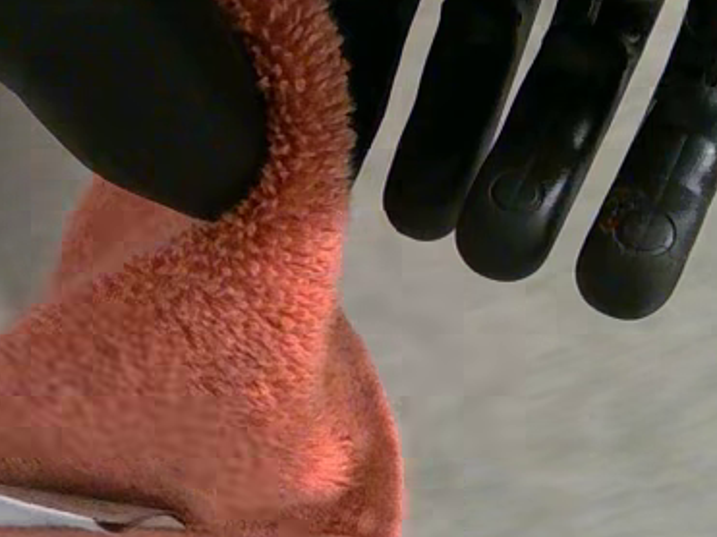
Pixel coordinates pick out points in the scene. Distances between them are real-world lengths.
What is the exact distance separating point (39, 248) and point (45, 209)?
0.03 meters

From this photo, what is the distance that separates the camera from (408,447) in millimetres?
561

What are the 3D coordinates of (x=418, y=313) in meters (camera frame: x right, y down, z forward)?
(0.045, 0.034, 0.562)

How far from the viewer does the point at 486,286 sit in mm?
560

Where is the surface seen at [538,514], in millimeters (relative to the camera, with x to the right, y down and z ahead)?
(135, 184, 556)

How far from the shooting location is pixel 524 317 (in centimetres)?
55.9

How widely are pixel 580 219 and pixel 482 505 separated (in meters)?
0.23

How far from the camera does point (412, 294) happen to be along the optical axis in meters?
0.56

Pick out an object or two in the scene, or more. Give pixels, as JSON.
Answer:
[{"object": "white label", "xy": [18, 507]}]

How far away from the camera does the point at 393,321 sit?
56.2 cm

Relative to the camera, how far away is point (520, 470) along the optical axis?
55.7 cm

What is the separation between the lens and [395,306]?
0.56 m

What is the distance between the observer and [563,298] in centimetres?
55.9

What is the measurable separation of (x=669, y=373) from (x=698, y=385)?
0.078 ft

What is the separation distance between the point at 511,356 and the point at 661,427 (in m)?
0.13
